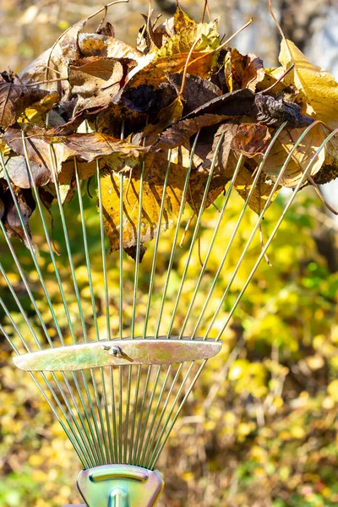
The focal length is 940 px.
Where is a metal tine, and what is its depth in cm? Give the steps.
Position in the image: (56, 272)
Edge pixels: (23, 133), (96, 449)
Apparent size = √((96 − 23)² + (449 − 133)²) = 324 px
Physical size ≈ 31.7 cm
Depth = focal length × physical size ÷ apparent size = 940 × 31.7 ÷ 324 = 92.0 cm
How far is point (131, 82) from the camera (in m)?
0.880
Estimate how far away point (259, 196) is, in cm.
94.1
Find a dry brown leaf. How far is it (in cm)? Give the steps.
Position in the image: (73, 149)
Edge pixels: (8, 144), (139, 158)
Apparent size = √((139 − 8)² + (158 − 144)²) = 132 px
Physical size ≈ 12.1 cm
Depth = focal length × physical size ÷ apparent size = 940 × 12.1 ÷ 132 = 86.2 cm
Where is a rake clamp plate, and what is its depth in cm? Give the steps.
Position in the image: (118, 353)
Edge pixels: (13, 360), (220, 346)
Apparent size = √((220 − 13)² + (360 − 346)²) = 207 px
Physical size ≈ 19.2 cm
Depth = focal length × physical size ÷ apparent size = 940 × 19.2 ÷ 207 = 87.2 cm
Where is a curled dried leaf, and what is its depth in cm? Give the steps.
Position in the image: (251, 139)
Edge pixels: (231, 145), (269, 134)
Apparent size = √((269 − 231)² + (145 − 134)²) = 40 px
Physical size ≈ 3.6 cm
Depth = focal length × physical size ÷ apparent size = 940 × 3.6 ÷ 40 = 84.6 cm
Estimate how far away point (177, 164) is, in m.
0.912
